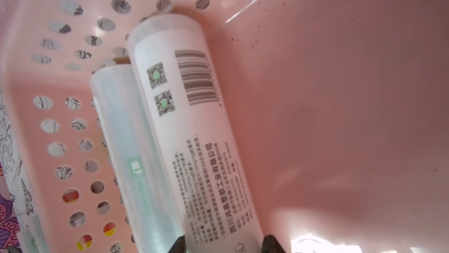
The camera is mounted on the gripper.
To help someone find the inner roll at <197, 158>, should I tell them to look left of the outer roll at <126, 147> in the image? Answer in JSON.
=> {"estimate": "no"}
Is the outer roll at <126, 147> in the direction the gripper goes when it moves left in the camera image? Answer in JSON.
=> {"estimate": "yes"}
